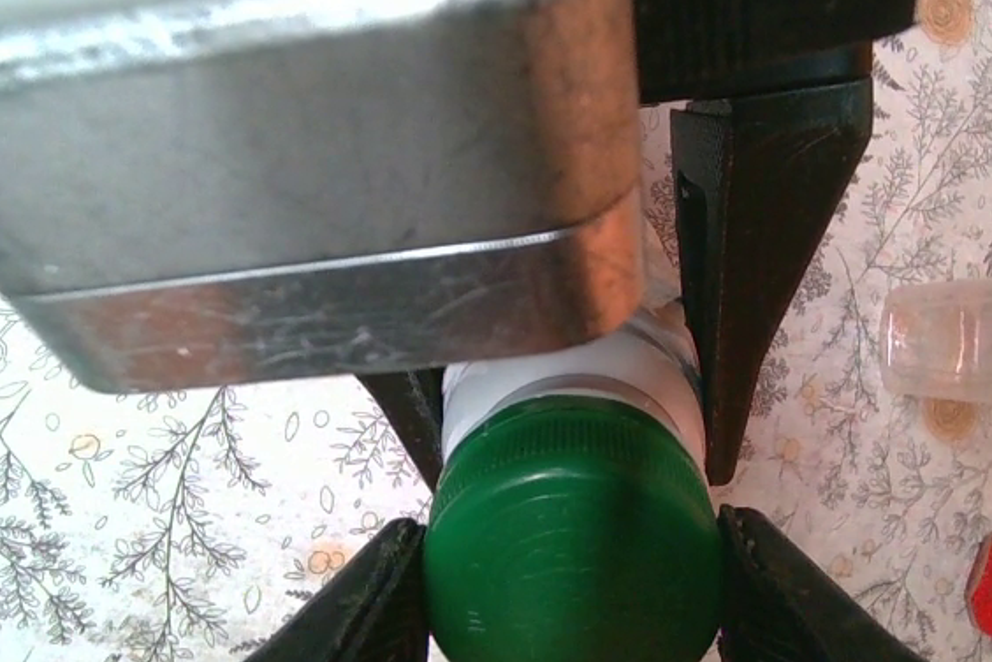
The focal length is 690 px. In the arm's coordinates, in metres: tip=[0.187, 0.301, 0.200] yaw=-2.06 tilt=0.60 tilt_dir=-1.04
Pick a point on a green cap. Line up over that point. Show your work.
Green cap: at (574, 546)
Spot straight below the gripper: (569, 545)
Gap right in the image ≈ -0.005 m
Gap up in the image ≈ 0.004 m
Image right, in the arm's axes = (cos(yaw), sin(yaw)) = (cos(-2.06), sin(-2.06)) = (-0.470, -0.883)
Image up, in the arm's axes = (-sin(yaw), cos(yaw)) = (0.883, -0.470)
Move = gap right × image right + gap up × image up = -0.005 × (-0.470, -0.883) + 0.004 × (0.883, -0.470) = (0.006, 0.003) m
Goal = tip + move = (0.187, 0.301) + (0.006, 0.003) = (0.193, 0.304) m
Length of the move = √(0.006² + 0.003²) = 0.007 m
Lined up before moving (within 0.02 m)? 0.007 < 0.02, so yes
